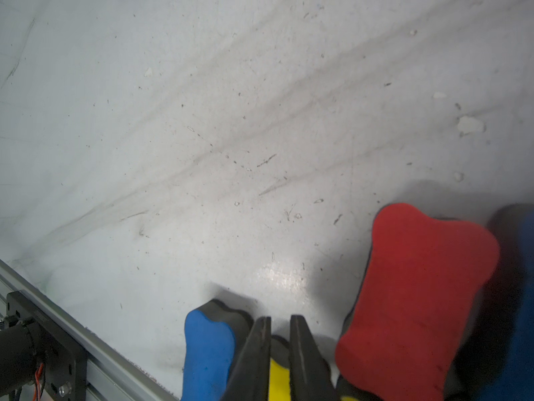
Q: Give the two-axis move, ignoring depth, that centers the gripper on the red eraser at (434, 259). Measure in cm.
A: right: 5.3 centimetres, up: 3.6 centimetres
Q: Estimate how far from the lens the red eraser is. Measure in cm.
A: approx. 7.7 centimetres
